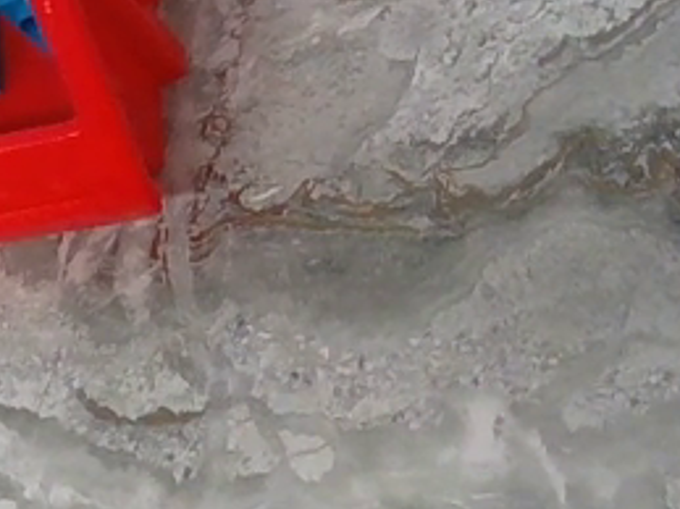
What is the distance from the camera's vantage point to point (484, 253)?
0.881 feet

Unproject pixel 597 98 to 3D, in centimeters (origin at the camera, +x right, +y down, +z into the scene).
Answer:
(6.8, -4.1, 27.3)

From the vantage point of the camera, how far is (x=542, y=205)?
0.879 ft

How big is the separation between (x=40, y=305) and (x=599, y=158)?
0.542 ft

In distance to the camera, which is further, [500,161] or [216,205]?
[216,205]

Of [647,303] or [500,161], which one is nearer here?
[647,303]

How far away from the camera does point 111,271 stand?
30.2cm

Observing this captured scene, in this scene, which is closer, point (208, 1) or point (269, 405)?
point (269, 405)

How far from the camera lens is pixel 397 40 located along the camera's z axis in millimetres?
298

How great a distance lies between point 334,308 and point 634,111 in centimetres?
9.4

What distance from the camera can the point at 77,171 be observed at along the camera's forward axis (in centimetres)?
26.8

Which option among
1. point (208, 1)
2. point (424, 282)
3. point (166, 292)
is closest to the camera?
point (424, 282)

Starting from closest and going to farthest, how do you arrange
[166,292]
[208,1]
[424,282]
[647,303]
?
[647,303]
[424,282]
[166,292]
[208,1]

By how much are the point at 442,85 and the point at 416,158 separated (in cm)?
2.3

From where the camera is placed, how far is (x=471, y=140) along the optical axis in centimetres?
28.1

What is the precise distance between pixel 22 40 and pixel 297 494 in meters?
0.17

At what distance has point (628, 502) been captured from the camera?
236mm

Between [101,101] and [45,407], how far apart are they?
0.306 feet

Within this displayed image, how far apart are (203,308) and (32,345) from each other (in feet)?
0.18

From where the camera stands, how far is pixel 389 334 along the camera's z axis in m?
0.27

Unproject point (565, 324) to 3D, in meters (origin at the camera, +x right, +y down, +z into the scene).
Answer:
(0.057, 0.018, 0.255)

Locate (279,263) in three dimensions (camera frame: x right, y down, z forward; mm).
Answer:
(-16, 3, 286)

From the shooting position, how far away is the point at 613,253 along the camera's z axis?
0.845 feet
